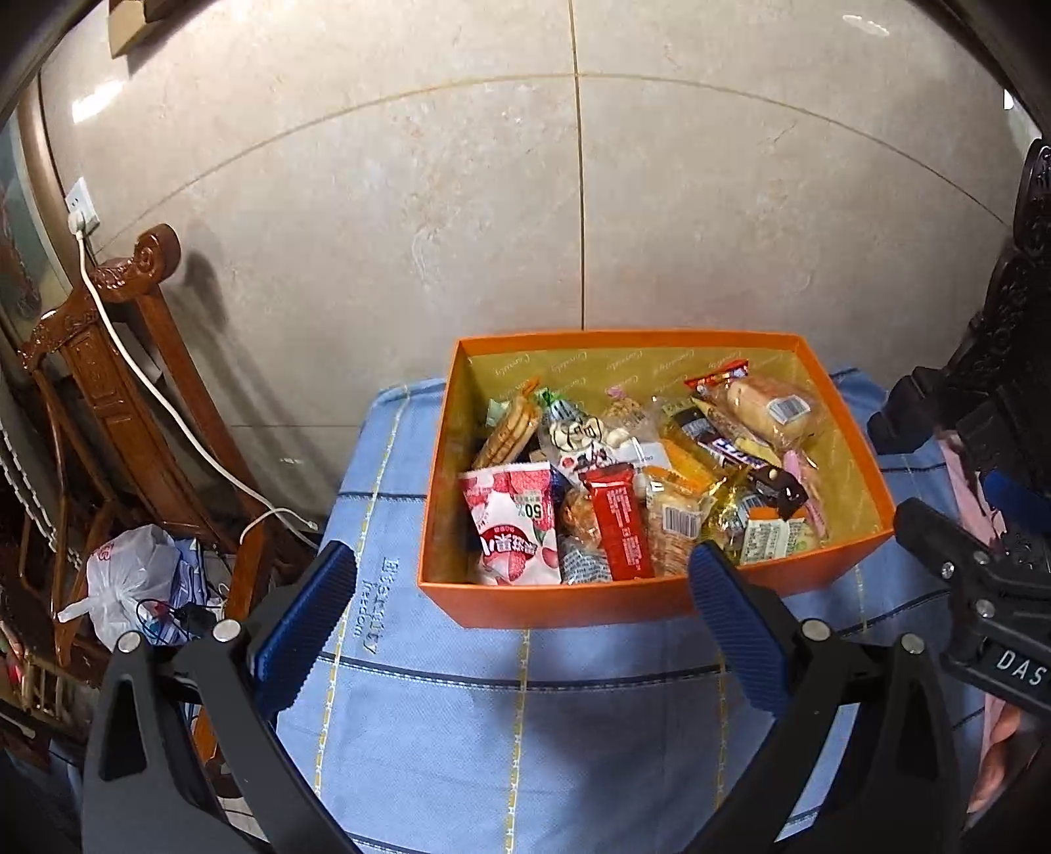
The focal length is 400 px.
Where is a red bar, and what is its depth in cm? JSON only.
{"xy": [617, 525], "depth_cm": 24.3}
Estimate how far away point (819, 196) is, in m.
0.236
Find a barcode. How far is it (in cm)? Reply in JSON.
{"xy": [775, 406], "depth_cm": 26.0}
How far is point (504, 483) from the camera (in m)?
0.286
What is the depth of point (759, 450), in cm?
26.8
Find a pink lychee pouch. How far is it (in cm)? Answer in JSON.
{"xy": [510, 518], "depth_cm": 28.3}
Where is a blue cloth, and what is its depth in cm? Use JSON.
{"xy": [525, 722], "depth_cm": 24.2}
